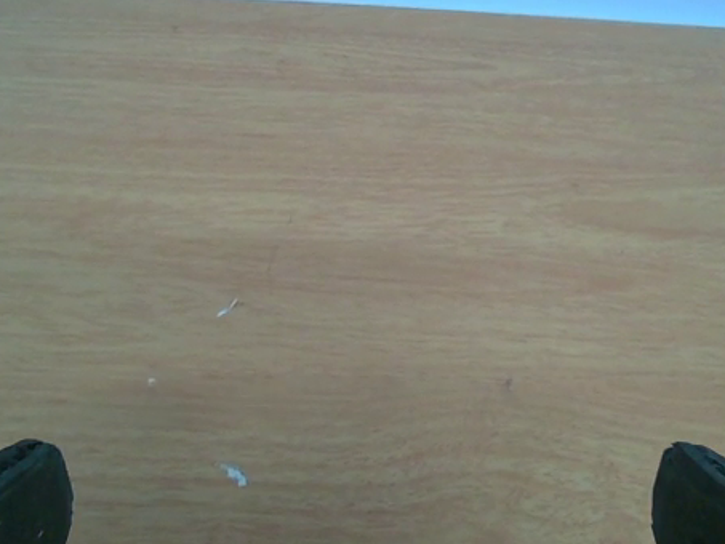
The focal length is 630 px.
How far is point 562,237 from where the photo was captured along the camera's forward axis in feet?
0.848

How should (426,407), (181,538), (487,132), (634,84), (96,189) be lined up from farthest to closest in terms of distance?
(634,84), (487,132), (96,189), (426,407), (181,538)

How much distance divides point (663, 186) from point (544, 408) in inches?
5.58

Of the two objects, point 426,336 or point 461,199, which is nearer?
point 426,336

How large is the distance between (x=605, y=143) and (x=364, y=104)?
0.397 feet

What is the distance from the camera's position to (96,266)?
23.3 cm

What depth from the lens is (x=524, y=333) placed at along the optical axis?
0.733 feet

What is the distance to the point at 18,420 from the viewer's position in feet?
0.619

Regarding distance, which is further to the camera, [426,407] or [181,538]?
[426,407]

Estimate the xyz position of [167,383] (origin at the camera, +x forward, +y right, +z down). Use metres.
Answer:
(0.201, -0.063, 0.036)

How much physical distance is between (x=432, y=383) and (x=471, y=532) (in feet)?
0.160

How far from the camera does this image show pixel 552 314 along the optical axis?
231mm

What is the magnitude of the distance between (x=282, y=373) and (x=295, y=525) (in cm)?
5.0

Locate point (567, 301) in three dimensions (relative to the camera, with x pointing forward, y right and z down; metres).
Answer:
(0.235, 0.077, 0.011)

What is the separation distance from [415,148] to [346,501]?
17.1 cm

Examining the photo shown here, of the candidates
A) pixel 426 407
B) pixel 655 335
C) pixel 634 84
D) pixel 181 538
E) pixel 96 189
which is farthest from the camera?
pixel 634 84

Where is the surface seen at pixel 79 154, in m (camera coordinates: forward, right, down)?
(0.276, -0.126, -0.052)

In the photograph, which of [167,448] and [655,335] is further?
[655,335]

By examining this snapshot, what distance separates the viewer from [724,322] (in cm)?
23.3

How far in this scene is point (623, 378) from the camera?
213mm

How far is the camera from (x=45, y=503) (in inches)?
3.44

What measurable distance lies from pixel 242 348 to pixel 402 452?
64 millimetres

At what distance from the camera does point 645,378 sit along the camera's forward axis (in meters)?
0.214
